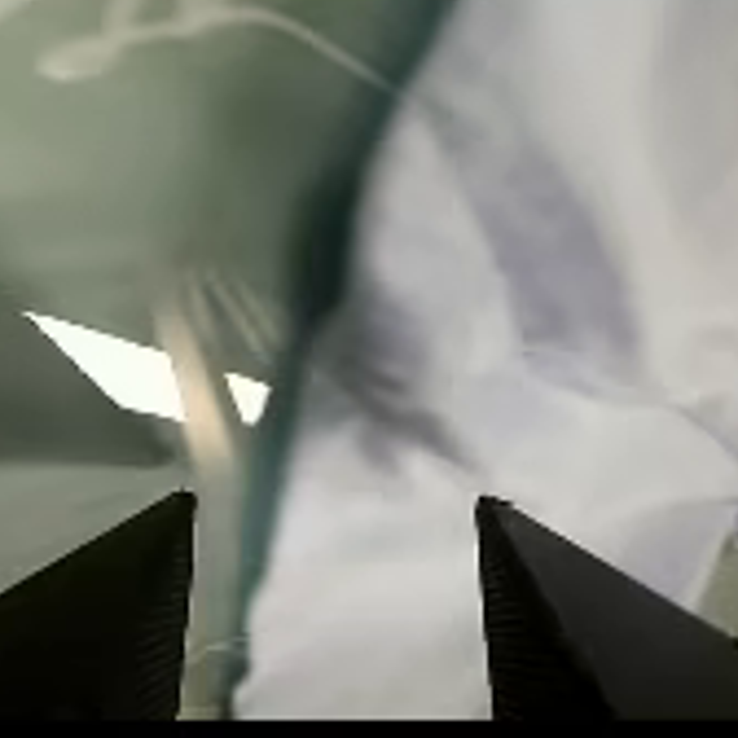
Prompt: Roughly how far is the spot at 718,366 from the spot at 46,186 in the actual scene (inches)? Roughly is fine. Reply in plain English.
Response: The spot at 718,366 and the spot at 46,186 sit about 7 inches from each other.

Prompt: Roughly how far is the spot at 617,85 from the spot at 727,331 in the actual scene (inches)? Roughly is fine. Reply in plain English.
Response: The spot at 617,85 and the spot at 727,331 sit about 4 inches from each other.

Prompt: Roughly how far is the spot at 656,133 from the spot at 32,221 in the actual scene (inches)? Roughly is fine. Reply in plain English.
Response: The spot at 656,133 and the spot at 32,221 sit about 4 inches from each other.

